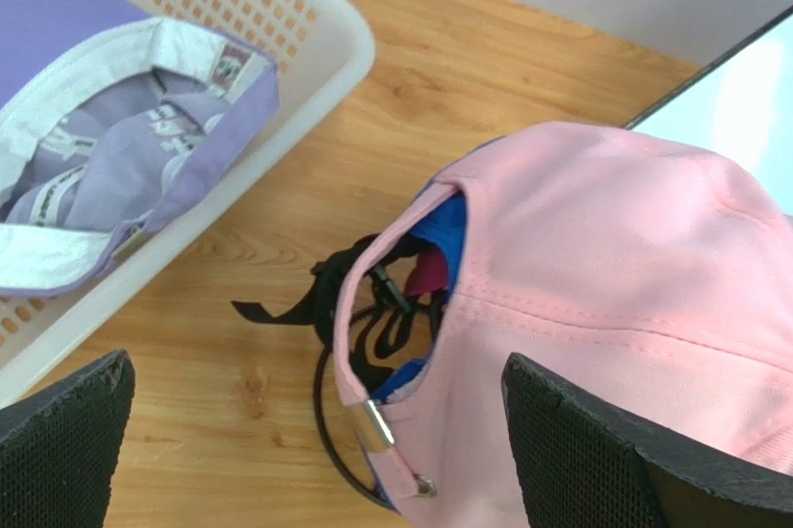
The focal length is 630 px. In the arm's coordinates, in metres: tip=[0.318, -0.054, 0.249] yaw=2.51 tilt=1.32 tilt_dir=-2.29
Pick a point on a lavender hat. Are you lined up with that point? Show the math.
Lavender hat: pixel (67, 110)
Spot straight below the gripper: (183, 486)
Gap right in the picture ≈ -0.097 m
Gap up in the picture ≈ 0.221 m
Picture right, in the arm's axes = (cos(yaw), sin(yaw)) = (cos(2.51), sin(2.51)) = (-0.807, 0.590)
Picture up, in the arm's axes = (-sin(yaw), cos(yaw)) = (-0.590, -0.807)
Move = gap right × picture right + gap up × picture up = -0.097 × (-0.807, 0.590) + 0.221 × (-0.590, -0.807) = (-0.052, -0.236) m
Target = tip + move = (0.318, -0.054) + (-0.052, -0.236) = (0.266, -0.290) m
Length of the move = √((-0.052)² + (-0.236)²) = 0.242 m
Lined up (within 0.02 m)? 0.242 ≥ 0.02, so no
